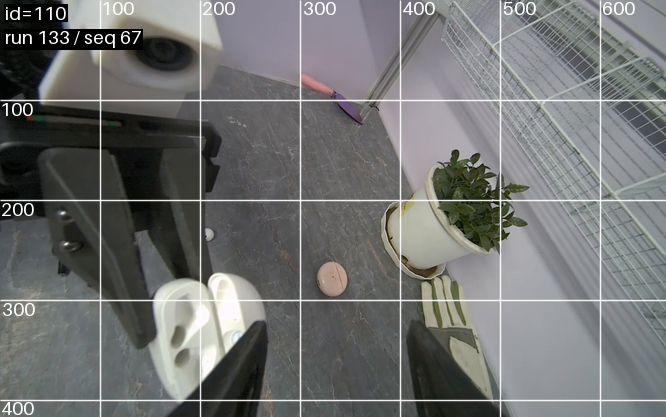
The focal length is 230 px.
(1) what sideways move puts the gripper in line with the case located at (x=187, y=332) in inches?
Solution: left: 2.5
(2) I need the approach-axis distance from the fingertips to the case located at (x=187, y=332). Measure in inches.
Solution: 0.2
